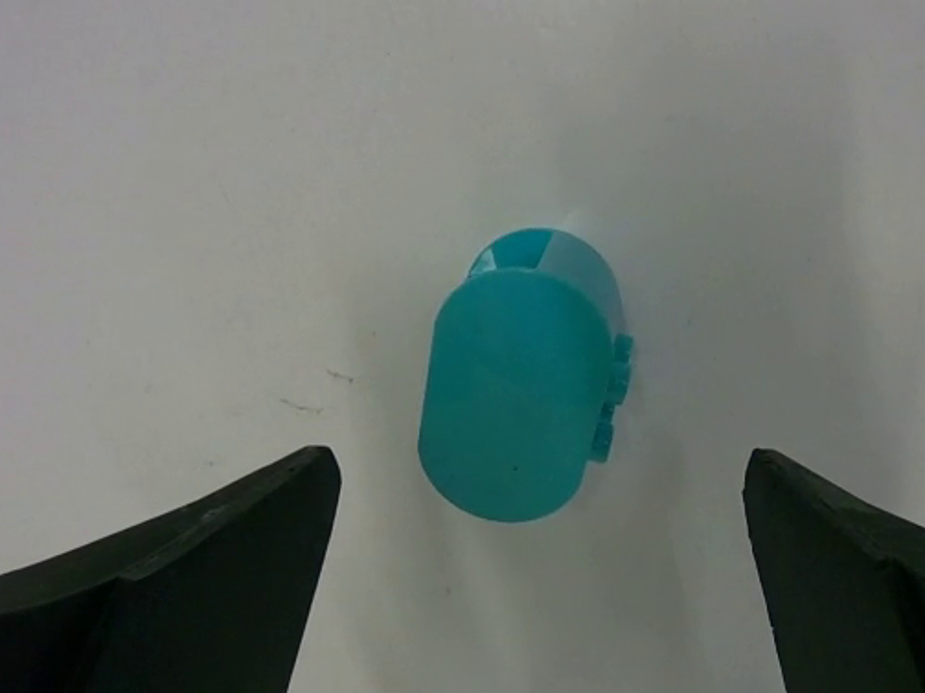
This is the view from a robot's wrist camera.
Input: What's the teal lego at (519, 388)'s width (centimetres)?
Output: 4.2 centimetres
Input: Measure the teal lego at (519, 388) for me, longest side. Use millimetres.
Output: 67 millimetres
